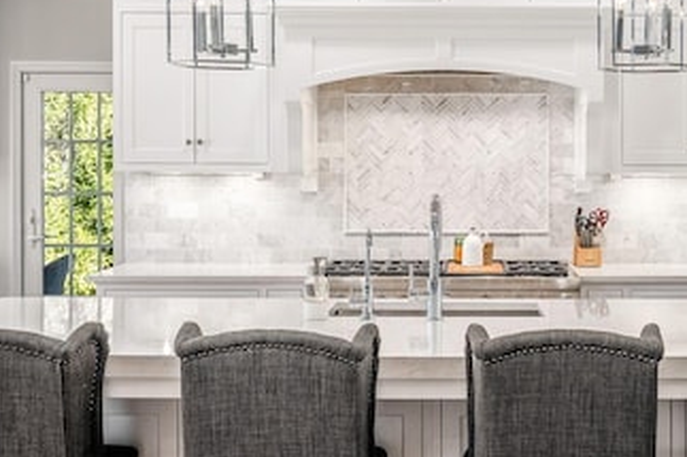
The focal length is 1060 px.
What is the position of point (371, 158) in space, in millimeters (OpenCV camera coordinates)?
(148, -371, 5611)

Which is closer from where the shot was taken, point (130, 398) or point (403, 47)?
point (130, 398)

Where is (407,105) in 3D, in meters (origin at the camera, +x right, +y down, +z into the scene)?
(0.34, -0.65, 5.58)

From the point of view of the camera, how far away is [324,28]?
5.06 meters

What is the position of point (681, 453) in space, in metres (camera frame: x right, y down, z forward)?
(0.92, 0.61, 2.85)

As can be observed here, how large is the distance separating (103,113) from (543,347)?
481cm

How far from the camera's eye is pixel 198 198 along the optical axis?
570 cm

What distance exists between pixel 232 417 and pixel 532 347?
26.5 inches

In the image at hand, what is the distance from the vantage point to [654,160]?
514cm

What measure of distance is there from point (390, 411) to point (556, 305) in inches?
35.6

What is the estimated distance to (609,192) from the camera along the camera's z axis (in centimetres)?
549

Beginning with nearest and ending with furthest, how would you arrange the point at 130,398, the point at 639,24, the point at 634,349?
the point at 634,349 → the point at 130,398 → the point at 639,24

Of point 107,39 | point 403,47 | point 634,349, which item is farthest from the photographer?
point 107,39

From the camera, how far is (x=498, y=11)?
4.89m

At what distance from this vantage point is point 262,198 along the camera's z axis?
224 inches

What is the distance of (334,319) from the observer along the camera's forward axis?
10.6 ft

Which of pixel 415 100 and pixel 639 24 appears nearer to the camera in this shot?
pixel 639 24

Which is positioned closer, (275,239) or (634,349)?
(634,349)

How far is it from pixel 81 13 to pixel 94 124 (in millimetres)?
667

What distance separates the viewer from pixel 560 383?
90.1 inches

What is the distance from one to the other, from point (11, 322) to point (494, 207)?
2.99 m

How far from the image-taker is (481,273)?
5030 millimetres

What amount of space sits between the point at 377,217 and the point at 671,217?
5.06ft
